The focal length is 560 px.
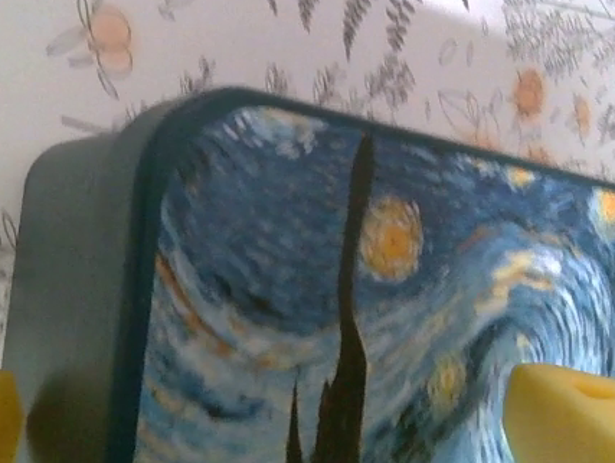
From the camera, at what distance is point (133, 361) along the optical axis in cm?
6.2

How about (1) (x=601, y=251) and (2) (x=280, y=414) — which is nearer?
(2) (x=280, y=414)

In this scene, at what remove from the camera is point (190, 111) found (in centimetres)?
6.3

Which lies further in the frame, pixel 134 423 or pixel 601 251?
pixel 601 251

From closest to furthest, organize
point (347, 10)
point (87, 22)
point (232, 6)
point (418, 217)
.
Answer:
point (418, 217), point (87, 22), point (232, 6), point (347, 10)

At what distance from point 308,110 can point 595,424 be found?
5.4cm

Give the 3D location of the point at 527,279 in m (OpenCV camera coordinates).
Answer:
(0.041, 0.009, 0.109)

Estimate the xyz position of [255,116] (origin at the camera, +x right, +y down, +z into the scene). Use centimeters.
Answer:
(-0.7, -1.4, 6.9)

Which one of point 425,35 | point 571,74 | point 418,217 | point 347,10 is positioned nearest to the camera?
point 418,217

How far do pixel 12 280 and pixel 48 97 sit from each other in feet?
0.14

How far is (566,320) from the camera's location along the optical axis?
0.391 ft

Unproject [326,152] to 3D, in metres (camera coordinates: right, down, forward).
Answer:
(0.002, -0.011, 0.076)

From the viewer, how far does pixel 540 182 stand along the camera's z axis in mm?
110

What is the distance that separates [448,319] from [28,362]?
7.4cm

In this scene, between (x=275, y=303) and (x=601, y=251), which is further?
(x=601, y=251)

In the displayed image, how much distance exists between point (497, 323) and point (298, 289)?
0.05 meters

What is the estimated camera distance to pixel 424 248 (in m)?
0.09

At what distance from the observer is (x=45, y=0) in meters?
0.12

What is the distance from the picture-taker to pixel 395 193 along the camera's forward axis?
0.281 ft

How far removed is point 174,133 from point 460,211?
5.3 centimetres

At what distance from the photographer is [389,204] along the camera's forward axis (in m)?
0.09

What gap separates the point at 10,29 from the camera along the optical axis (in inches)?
4.56

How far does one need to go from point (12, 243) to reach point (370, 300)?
84 mm
